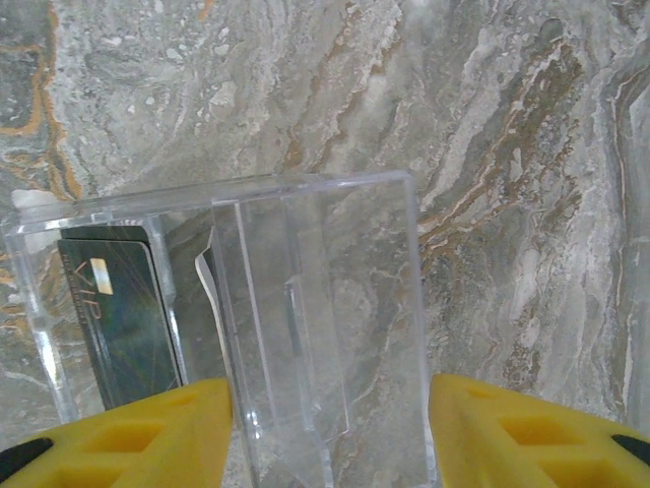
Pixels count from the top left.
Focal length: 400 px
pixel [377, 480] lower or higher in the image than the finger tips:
lower
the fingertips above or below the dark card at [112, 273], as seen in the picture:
below
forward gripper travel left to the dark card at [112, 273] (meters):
0.03
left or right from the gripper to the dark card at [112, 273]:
left
